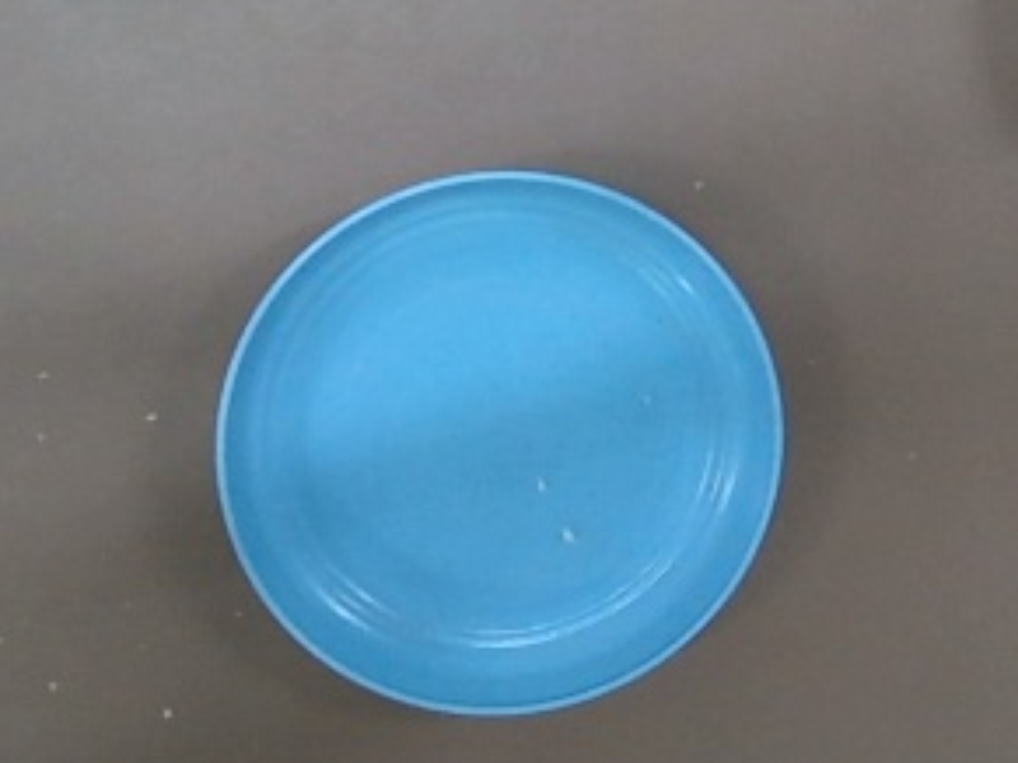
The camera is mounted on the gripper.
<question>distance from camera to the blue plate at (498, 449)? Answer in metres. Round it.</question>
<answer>0.49</answer>
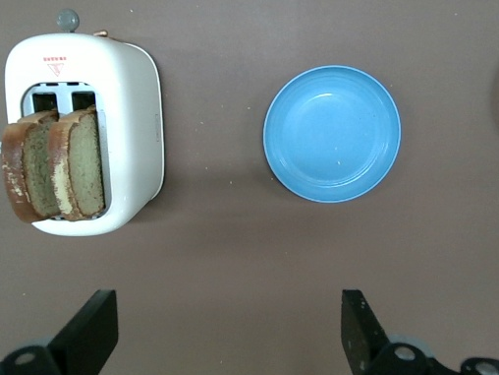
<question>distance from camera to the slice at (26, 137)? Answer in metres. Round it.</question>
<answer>0.35</answer>
